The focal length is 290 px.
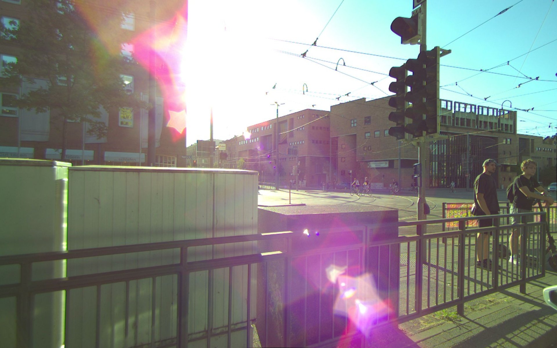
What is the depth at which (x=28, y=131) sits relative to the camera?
18.4 metres

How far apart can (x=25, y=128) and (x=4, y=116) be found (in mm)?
5301

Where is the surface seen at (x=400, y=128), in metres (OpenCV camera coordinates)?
(2.16, -0.82, 5.13)

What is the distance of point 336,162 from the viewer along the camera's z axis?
249 feet

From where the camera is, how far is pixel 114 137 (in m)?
24.8

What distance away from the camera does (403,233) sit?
8.50 metres

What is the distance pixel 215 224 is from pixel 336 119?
230ft

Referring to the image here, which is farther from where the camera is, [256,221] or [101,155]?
[101,155]

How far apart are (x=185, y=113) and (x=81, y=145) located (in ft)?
29.3

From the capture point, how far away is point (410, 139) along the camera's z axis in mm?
5147

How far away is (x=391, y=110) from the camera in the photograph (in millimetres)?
5133

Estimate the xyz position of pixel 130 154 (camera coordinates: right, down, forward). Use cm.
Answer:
(-1321, -180, 2511)

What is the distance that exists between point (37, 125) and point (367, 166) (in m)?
56.0

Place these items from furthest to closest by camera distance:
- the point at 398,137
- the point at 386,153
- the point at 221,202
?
the point at 386,153 → the point at 221,202 → the point at 398,137

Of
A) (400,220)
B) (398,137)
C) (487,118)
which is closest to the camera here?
(398,137)

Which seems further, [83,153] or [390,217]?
[83,153]

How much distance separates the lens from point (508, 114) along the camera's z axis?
251ft

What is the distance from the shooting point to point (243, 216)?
38.9ft

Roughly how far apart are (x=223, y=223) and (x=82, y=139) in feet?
51.5

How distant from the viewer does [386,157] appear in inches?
2624

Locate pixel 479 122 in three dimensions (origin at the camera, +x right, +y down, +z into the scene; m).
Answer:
(50.09, -13.08, 72.04)

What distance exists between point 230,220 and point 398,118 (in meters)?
7.32

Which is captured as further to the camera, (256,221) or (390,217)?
(390,217)
